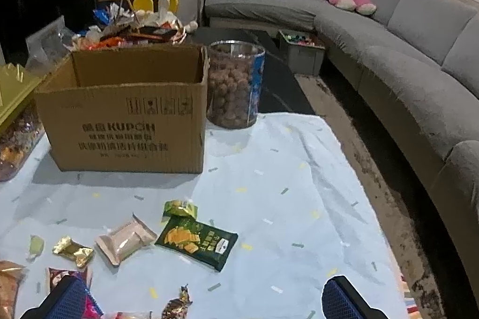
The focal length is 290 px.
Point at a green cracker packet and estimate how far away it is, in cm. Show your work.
Position in the image: (201, 242)
Edges: (165, 225), (229, 253)
Span in the image = sqrt((229 - 165)^2 + (253 - 225)^2) = 70 px
Physical span ≈ 8.7 cm
Distance from the camera = focal length * physical span / span in the image = 290 * 8.7 / 70 = 36.0 cm
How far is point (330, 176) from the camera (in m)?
0.423
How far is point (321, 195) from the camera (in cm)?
40.3
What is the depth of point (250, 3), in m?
1.602
